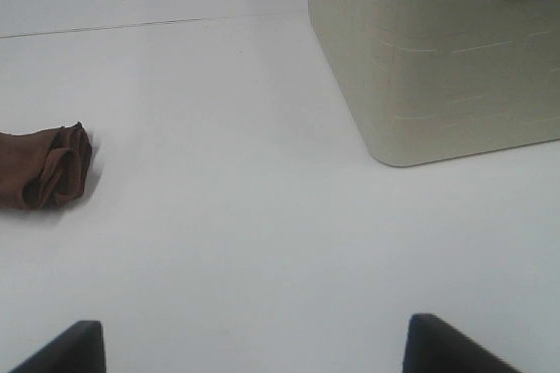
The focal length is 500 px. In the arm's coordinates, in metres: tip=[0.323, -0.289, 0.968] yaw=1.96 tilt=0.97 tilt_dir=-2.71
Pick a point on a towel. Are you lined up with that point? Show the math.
Towel: at (13, 166)
Where the gripper would land if it went straight down: below the image
Gap right in the image ≈ -0.231 m
Gap up in the image ≈ 0.273 m
Image right, in the arm's axes = (cos(yaw), sin(yaw)) = (cos(1.96), sin(1.96)) = (-0.379, 0.925)
Image up, in the arm's axes = (-sin(yaw), cos(yaw)) = (-0.925, -0.379)
Move = gap right × image right + gap up × image up = -0.231 × (-0.379, 0.925) + 0.273 × (-0.925, -0.379) = (-0.165, -0.317) m
Goal = tip + move = (0.323, -0.289) + (-0.165, -0.317) = (0.158, -0.606) m
Distance to move = √((-0.165)² + (-0.317)²) = 0.357 m
Lined up (within 0.02 m)? 0.357 ≥ 0.02, so no
